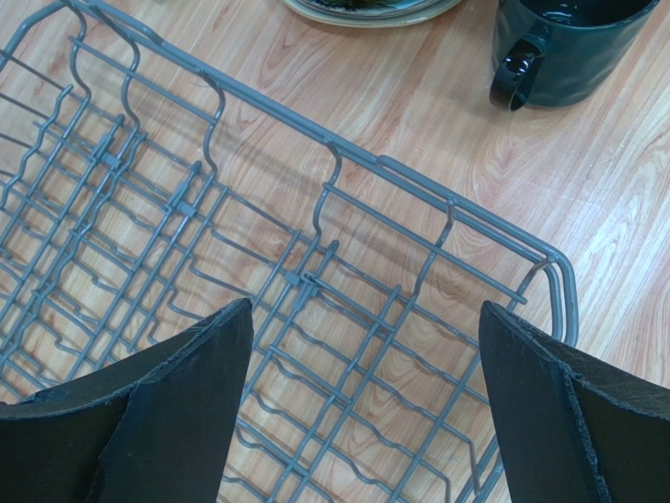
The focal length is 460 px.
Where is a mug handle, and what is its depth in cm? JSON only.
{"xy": [522, 55], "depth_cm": 25.5}
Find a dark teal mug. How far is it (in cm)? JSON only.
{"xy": [563, 39], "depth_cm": 24.6}
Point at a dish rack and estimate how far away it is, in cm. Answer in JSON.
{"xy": [125, 203], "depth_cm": 38.0}
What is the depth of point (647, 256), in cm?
30.7
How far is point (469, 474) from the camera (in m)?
0.31
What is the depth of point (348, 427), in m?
0.33
